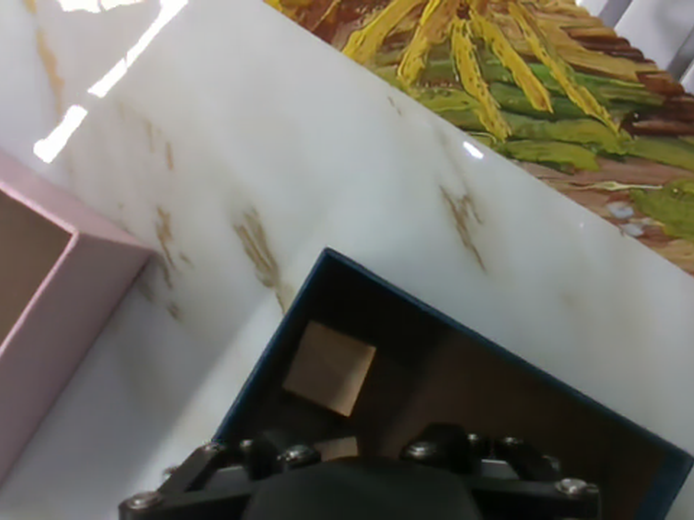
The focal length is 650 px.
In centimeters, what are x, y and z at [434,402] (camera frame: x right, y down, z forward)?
(4.0, 6.4, 29.4)

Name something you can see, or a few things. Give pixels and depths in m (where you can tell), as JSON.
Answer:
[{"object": "little tan block", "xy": [328, 367], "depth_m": 0.270}, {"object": "navy box", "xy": [512, 367]}]

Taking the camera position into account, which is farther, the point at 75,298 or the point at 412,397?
the point at 412,397

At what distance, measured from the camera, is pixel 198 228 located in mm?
309

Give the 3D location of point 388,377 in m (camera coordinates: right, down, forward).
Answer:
(0.019, 0.053, 0.296)

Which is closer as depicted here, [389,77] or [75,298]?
[75,298]

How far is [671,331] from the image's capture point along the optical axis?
291mm

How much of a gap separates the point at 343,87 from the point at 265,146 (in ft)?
0.15

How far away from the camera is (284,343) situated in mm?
263

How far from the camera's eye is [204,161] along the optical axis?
1.021ft

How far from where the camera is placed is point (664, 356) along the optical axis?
0.29m

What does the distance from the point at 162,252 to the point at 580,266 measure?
19.4cm

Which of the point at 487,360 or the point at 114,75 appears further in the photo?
the point at 114,75

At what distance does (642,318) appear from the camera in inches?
11.52

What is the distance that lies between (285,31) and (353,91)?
0.145 feet

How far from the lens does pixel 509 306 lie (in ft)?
0.97

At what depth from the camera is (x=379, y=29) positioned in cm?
31.0

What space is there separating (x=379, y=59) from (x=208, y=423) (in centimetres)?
18.7
